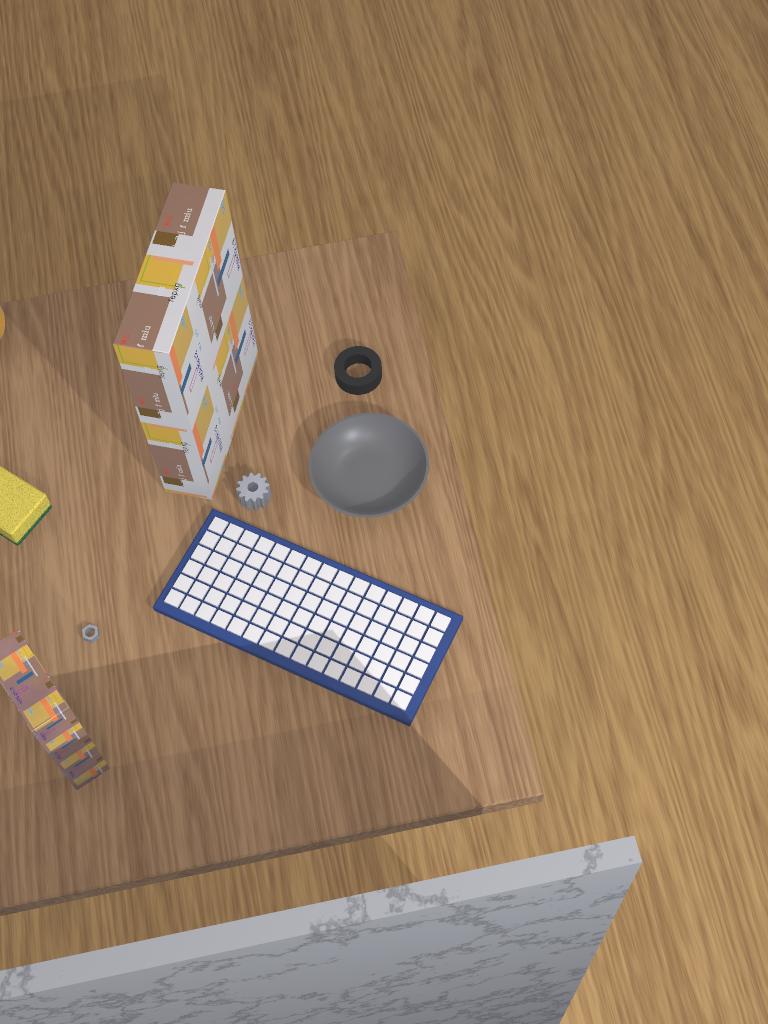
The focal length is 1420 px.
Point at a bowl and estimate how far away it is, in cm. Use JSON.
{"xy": [368, 465], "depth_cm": 158.4}
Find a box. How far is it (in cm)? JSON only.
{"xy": [48, 712], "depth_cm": 127.5}
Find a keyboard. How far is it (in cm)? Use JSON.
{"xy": [310, 616], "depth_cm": 148.7}
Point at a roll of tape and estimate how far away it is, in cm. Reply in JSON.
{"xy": [355, 358], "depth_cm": 164.3}
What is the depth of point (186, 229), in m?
1.386
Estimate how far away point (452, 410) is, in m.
2.411
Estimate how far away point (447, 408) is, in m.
2.413
